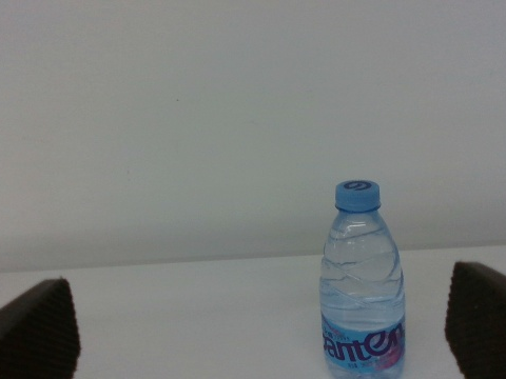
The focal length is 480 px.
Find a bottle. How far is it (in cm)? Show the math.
Position in the image: (362, 274)
Edges: (320, 279), (402, 279)
Span in pixels = 402 − 320 = 82 px
Physical span ≈ 5.8 cm
Depth = focal length × physical span / span in pixels = 480 × 5.8 / 82 = 34.0 cm
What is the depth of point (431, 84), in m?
0.576
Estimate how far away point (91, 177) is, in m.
0.638
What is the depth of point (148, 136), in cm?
61.5
